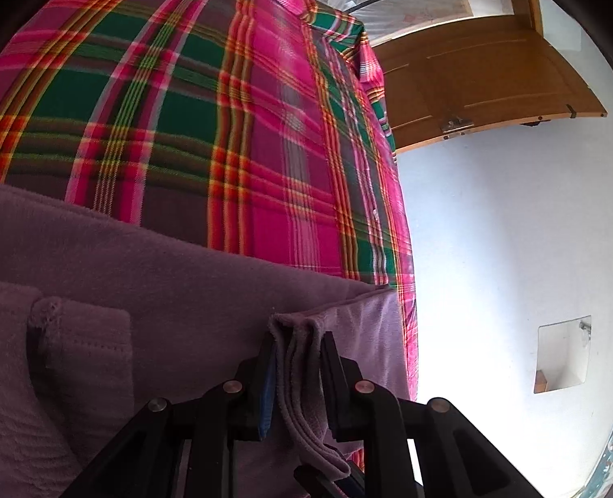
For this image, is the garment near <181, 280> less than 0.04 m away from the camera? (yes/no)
no
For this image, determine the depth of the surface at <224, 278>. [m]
0.106 m
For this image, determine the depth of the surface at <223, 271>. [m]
0.106 m
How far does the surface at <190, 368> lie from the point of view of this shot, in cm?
8.8 cm
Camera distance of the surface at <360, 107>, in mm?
381 mm
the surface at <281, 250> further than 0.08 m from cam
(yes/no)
yes
